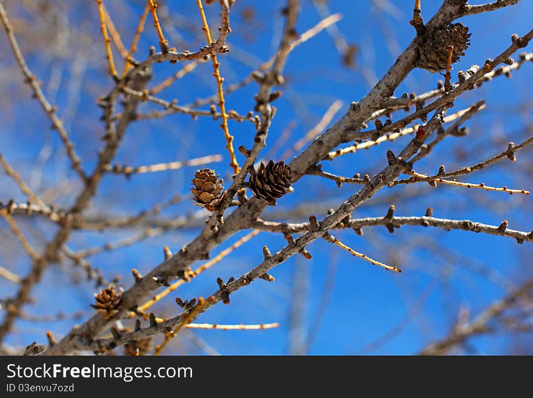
What distance separates the small pine cone near (440, 45) from the camera? Give it in inches. Answer: 10.5 in
With the spot at (277, 188) as zero, what's the depth of the spot at (140, 300)? Give it in inches. Answer: 2.6 in
From where this photo was taken, how far away is the orange-brown twig near (469, 185)? Give it in inches. Answer: 9.3 in
The spot at (252, 207) — depth? Give it in inches. Answer: 11.6 in
Please tell me the depth of the spot at (266, 171) as seen from the camera. Give it in inches. Answer: 10.0 in
